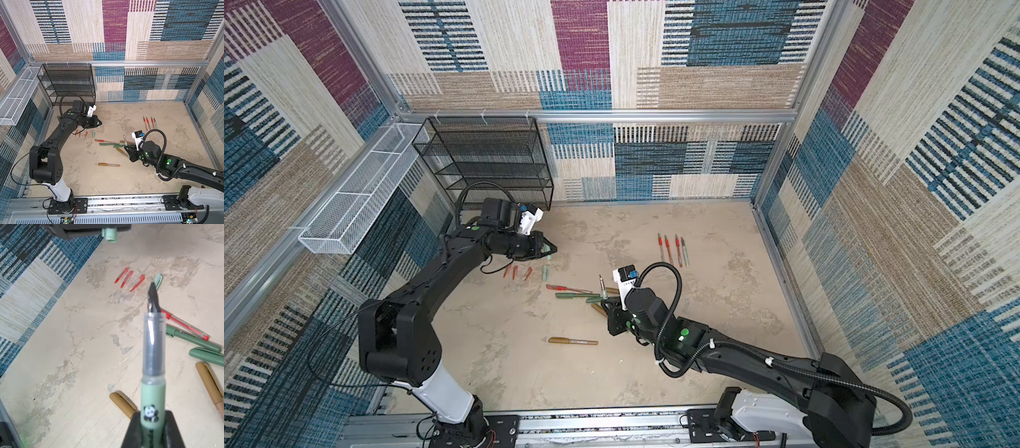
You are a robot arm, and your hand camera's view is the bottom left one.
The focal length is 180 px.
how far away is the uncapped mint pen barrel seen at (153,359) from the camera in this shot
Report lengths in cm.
9 cm.

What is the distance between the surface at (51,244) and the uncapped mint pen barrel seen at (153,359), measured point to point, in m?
0.66 m.

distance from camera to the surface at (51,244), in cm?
64 cm.

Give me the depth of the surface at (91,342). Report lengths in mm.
430 mm.

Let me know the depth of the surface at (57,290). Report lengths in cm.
69 cm.

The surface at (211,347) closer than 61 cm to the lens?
Yep.

